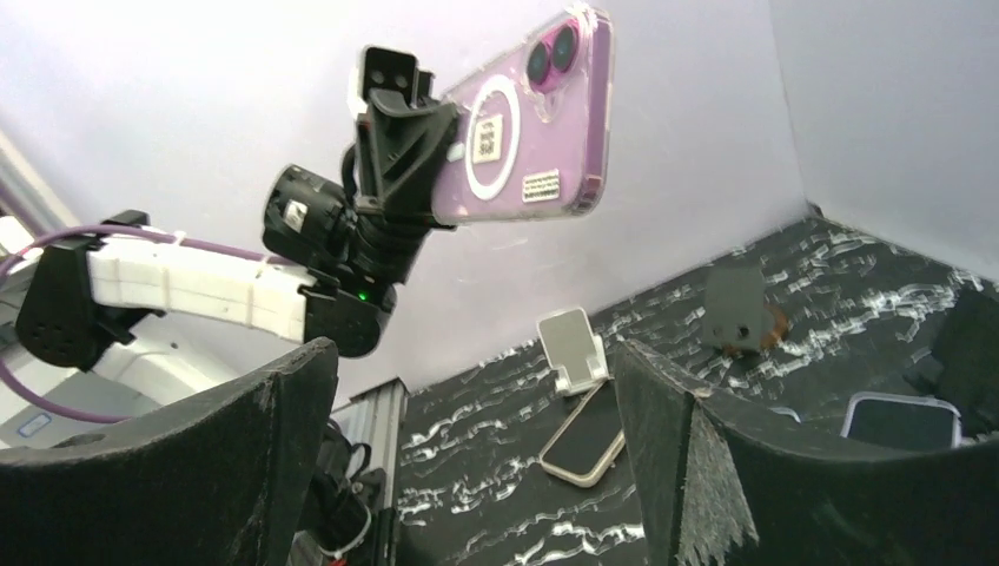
(1) Determine whether the phone stand at (570,342) is wider than 100 millimetres. Reply YES or NO.
Solution: NO
(2) How long is the phone stand at (570,342), as best you can tell?
Solution: 105 millimetres
